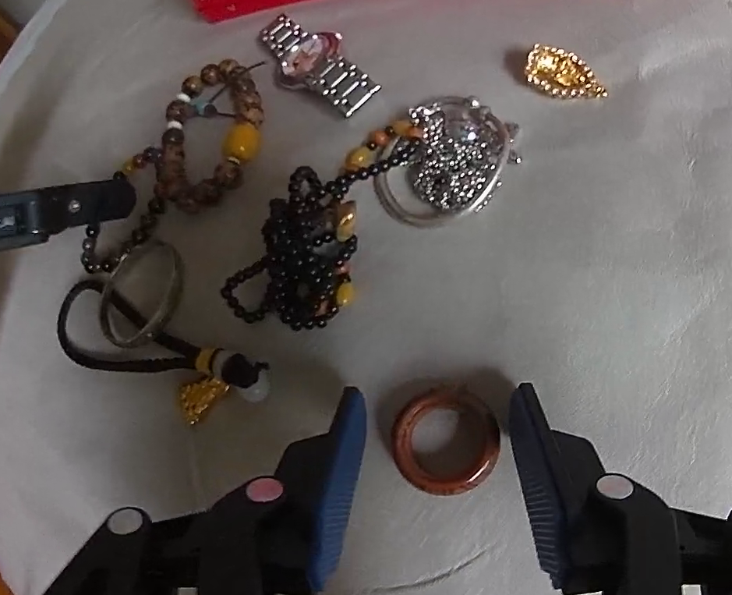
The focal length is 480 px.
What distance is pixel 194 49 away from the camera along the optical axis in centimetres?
24.3

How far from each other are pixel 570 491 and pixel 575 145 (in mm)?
109

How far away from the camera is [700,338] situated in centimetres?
10.7

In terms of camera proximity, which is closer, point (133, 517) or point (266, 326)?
point (133, 517)

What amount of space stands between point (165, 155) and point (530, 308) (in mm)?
177

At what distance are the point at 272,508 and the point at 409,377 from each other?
6.8 centimetres

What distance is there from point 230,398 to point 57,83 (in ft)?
1.22

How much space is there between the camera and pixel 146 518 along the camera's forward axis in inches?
2.90

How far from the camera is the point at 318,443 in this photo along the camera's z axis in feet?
0.32

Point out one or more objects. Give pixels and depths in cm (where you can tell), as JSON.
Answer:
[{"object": "steel watch", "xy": [321, 64], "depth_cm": 18.1}, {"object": "black bead necklace", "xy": [298, 258]}, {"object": "black cord", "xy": [129, 311]}, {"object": "gold pendant", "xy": [561, 72], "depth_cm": 14.1}, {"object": "brown wooden ring", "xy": [445, 442]}]

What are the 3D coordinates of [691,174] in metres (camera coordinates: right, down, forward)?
(0.099, -0.038, 0.119)

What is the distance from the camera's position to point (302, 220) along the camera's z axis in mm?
140

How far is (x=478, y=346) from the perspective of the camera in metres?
0.13

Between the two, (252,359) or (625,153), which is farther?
(252,359)

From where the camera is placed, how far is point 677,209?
0.387 feet

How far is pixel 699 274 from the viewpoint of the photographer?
0.364 ft

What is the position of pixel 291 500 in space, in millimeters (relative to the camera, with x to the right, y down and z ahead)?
(-14, 36, 81)

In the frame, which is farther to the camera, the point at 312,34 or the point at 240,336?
the point at 312,34
